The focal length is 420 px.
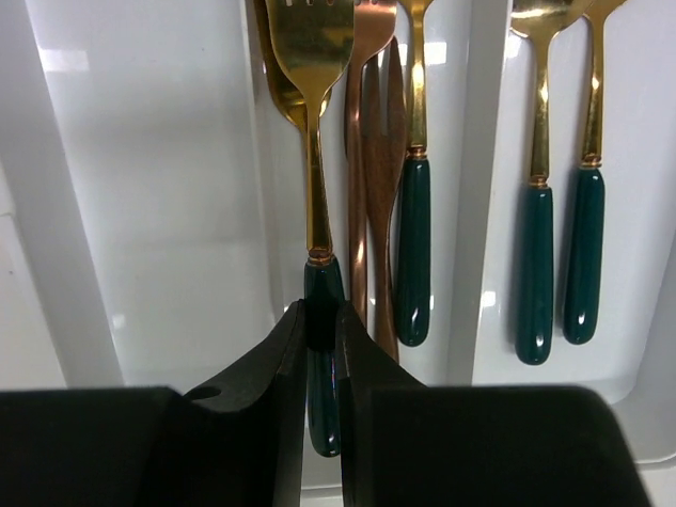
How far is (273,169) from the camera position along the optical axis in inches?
6.57

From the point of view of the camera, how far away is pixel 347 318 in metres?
0.121

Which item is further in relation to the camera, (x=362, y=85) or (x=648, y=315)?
(x=648, y=315)

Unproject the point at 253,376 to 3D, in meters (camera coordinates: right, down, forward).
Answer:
(-0.017, 0.024, 0.083)

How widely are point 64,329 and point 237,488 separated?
0.148m

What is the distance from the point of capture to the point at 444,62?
0.512 feet

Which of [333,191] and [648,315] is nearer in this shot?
[333,191]

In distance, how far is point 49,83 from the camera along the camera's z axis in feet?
0.499

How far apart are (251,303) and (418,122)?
10.3 centimetres

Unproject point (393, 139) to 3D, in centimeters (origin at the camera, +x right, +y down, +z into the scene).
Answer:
(2.1, -4.2, 15.7)

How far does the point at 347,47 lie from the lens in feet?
0.445

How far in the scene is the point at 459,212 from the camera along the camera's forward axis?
176 mm

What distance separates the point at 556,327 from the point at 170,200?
0.606ft

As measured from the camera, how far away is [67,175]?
0.535 ft

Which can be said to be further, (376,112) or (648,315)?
(648,315)

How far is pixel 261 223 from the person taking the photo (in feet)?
0.573

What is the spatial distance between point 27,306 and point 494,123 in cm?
21.0
